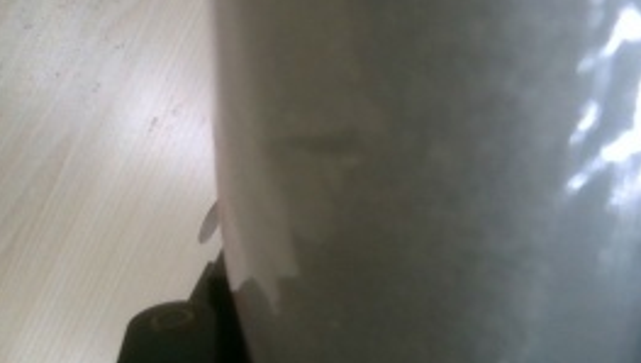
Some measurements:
The spot at pixel (x=191, y=347) appears at a camera distance of 2.7 inches.
The spot at pixel (x=196, y=196) appears at a camera distance of 17.9 inches.
The spot at pixel (x=79, y=176) appears at a camera distance of 11.0 inches.
The spot at pixel (x=88, y=249) appears at a camera distance of 12.6 inches.
